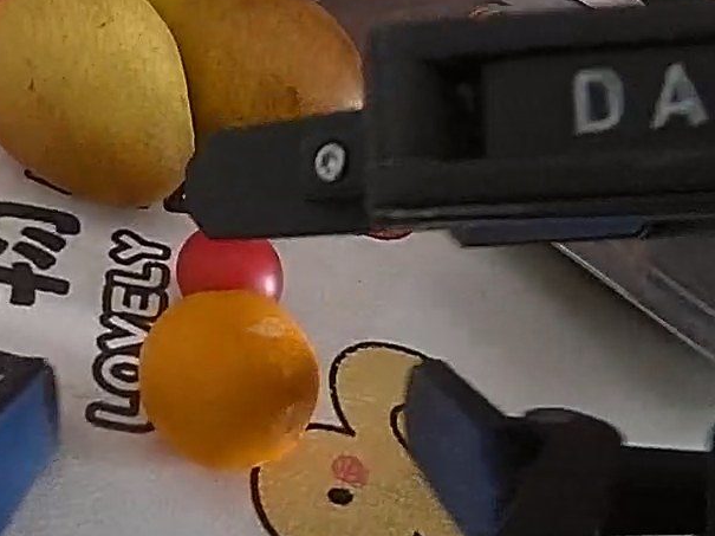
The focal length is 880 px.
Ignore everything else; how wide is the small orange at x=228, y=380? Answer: 33 mm.
